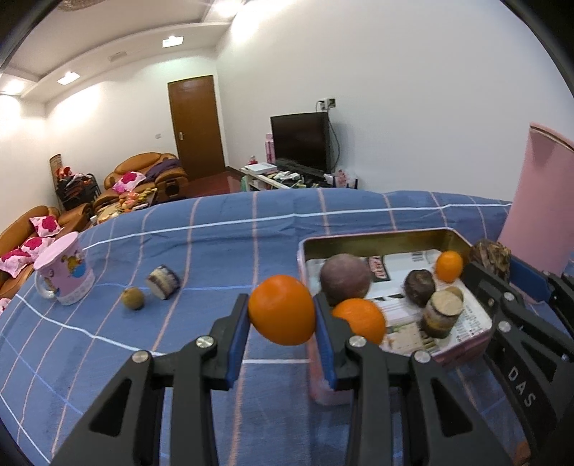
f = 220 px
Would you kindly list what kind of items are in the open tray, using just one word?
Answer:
Fruit
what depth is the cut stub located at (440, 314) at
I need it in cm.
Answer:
~13.8 centimeters
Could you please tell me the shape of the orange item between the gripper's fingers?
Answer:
It is round.
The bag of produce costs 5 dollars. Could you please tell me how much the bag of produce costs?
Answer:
5 dollars
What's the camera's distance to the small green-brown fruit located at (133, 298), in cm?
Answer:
~20.4 centimeters
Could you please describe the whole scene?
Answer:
A black gripper reaches over a table with a blue striped cloth, near an open tray of round fruit. Pink containers stand on either side of the table. Behind it is a bright room with brown armchairs, a dark screen and a wooden door.
